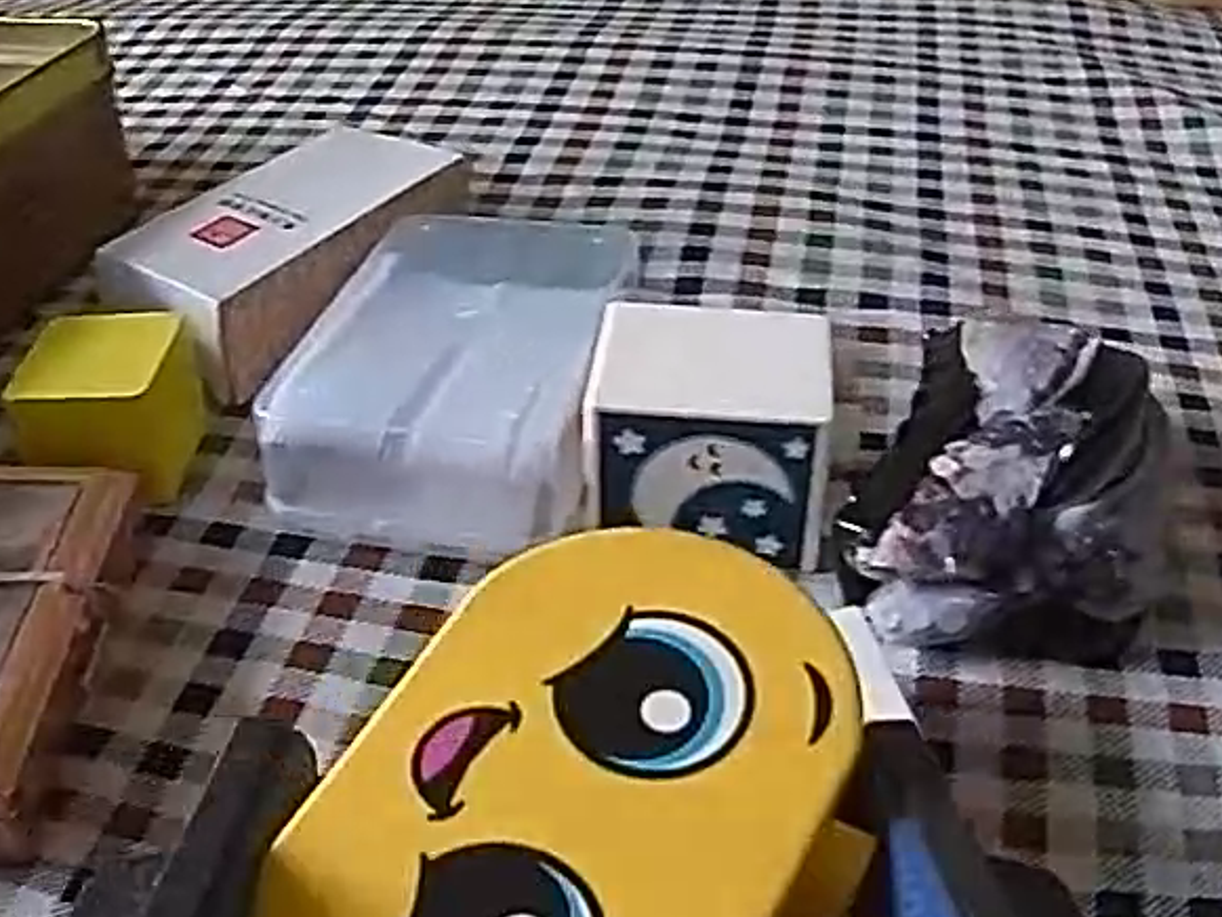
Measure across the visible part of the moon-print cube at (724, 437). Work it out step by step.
Actual size ≈ 3.7 cm
Edge pixels: (586, 428), (830, 444)
Size in pixels = sqrt((830 - 586)^2 + (444 - 428)^2) = 245 px
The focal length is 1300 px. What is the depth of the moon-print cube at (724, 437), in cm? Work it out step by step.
Distance from the camera = focal length * actual size / size in pixels = 1300 * 3.7 / 245 = 19.6 cm
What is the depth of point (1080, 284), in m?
0.283
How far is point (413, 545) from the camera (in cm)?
21.6
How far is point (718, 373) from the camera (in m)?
0.203
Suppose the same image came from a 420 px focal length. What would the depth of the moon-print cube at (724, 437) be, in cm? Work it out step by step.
Distance from the camera = focal length * actual size / size in pixels = 420 * 3.7 / 245 = 6.3 cm
